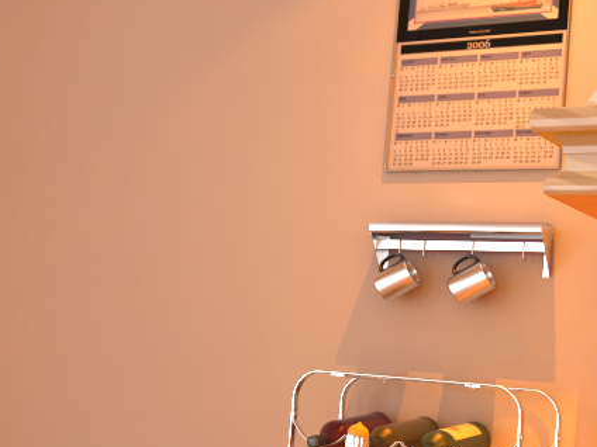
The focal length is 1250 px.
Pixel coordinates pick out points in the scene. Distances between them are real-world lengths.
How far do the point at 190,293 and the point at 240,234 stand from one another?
0.20m

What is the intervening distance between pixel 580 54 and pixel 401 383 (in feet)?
2.65

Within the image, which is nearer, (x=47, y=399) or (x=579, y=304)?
(x=579, y=304)

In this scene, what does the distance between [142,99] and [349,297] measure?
0.84 meters

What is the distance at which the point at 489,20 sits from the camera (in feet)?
9.07

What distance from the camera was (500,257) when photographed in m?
2.66

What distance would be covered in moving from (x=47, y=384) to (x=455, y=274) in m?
1.24

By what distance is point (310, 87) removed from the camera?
9.83ft

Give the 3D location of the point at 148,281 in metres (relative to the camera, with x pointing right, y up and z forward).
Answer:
(-0.38, -0.15, 3.17)

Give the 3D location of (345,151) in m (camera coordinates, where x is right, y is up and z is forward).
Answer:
(0.11, 0.17, 2.92)

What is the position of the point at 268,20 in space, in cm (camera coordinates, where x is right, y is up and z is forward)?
(-7, 50, 309)

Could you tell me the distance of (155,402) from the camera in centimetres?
309

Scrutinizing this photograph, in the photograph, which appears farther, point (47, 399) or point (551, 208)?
point (47, 399)

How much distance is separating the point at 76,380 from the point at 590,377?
1.38 meters

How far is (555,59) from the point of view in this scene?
2.67 meters

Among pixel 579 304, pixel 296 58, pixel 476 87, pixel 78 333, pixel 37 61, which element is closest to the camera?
pixel 579 304

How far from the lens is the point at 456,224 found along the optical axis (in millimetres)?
2655

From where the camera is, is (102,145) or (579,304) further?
(102,145)

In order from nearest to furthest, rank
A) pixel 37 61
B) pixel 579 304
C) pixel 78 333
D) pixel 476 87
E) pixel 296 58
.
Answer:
pixel 579 304 → pixel 476 87 → pixel 296 58 → pixel 78 333 → pixel 37 61

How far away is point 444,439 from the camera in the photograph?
242cm

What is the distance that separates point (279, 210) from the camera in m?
2.99

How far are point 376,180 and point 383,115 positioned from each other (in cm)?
15

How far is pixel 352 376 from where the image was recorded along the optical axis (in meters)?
2.55
